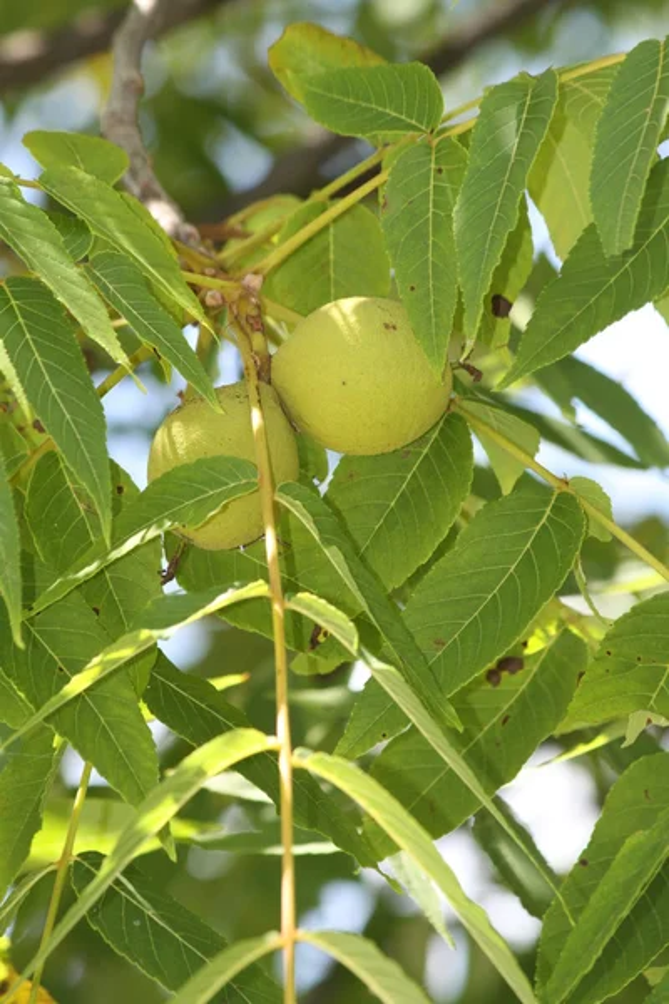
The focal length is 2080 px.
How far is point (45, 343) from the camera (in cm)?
56.5
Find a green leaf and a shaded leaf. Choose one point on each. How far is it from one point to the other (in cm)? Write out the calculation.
Green leaf: at (482, 596), depth ~ 61.0 cm
Shaded leaf: at (499, 181), depth ~ 58.6 cm
Offset across the image ~ 11.8 cm
Depth offset = 61.0 - 58.6 = 2.4 cm
Distance = sqrt(offset across the image**2 + depth offset**2) = sqrt(11.8**2 + 2.4**2) = 12.0 cm
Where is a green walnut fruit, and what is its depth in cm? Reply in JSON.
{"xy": [358, 377], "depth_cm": 62.2}
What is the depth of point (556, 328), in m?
0.600
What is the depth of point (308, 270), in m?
0.762
